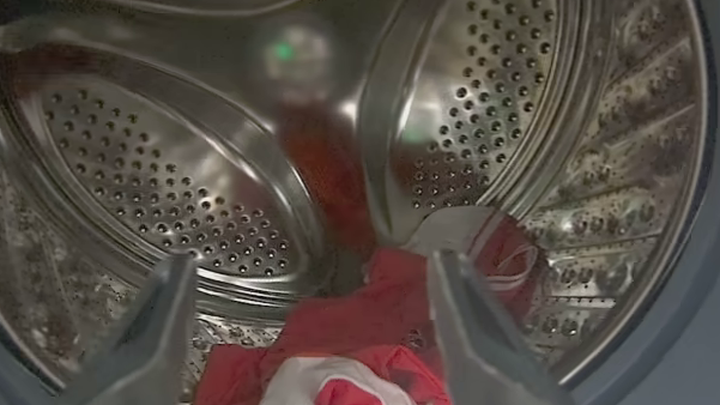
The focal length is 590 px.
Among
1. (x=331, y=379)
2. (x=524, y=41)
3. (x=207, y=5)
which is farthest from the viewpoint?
(x=524, y=41)

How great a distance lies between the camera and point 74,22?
0.477 metres

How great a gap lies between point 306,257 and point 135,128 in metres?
0.206

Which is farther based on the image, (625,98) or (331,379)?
(625,98)

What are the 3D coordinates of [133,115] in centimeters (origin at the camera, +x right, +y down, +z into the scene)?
(-20.6, -7.9, 53.1)

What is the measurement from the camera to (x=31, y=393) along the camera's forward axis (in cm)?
25.0

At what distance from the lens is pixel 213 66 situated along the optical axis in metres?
0.501

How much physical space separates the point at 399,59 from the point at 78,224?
1.101 ft

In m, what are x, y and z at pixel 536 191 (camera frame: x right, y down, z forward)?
(0.170, -0.010, 0.588)

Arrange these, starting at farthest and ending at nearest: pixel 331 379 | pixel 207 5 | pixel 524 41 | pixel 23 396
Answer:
pixel 524 41 → pixel 207 5 → pixel 331 379 → pixel 23 396

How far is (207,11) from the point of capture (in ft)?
1.577

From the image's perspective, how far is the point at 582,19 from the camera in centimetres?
54.9

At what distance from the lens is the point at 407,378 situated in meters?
0.354

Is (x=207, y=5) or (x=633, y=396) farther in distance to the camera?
(x=207, y=5)

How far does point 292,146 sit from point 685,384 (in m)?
0.380

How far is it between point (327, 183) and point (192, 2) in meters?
0.199

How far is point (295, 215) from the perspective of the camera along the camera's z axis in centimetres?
57.9

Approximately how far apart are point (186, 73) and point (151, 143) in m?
0.084

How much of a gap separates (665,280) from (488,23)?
0.336 metres

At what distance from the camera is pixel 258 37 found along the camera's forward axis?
49.9 cm

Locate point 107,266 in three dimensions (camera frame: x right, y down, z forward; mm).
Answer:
(-238, 61, 541)

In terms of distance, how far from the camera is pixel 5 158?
486 mm

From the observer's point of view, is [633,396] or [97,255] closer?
[633,396]
